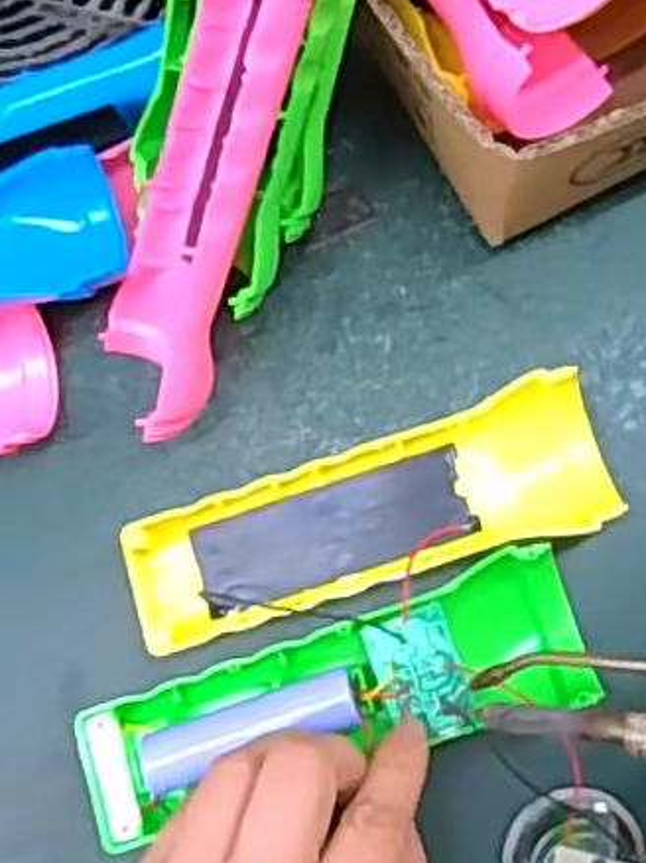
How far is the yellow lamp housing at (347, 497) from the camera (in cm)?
35.9
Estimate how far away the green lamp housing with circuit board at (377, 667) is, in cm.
33.8
